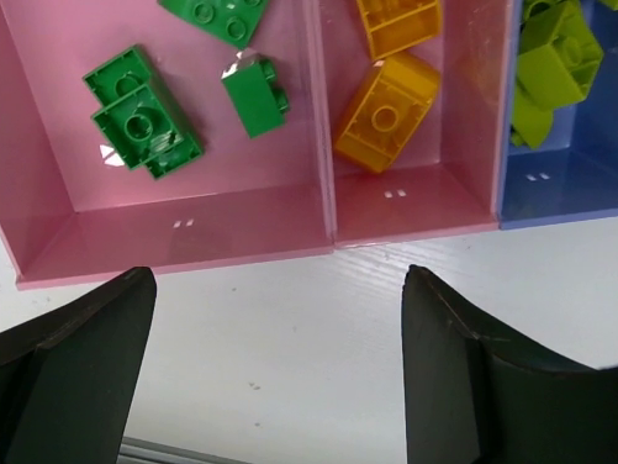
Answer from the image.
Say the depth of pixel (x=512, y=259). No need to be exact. 32 cm
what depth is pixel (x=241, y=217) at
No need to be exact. 25 cm
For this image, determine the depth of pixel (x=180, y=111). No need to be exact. 25 cm
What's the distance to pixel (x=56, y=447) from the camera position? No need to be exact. 9 cm
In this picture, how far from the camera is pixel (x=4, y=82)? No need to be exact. 22 cm
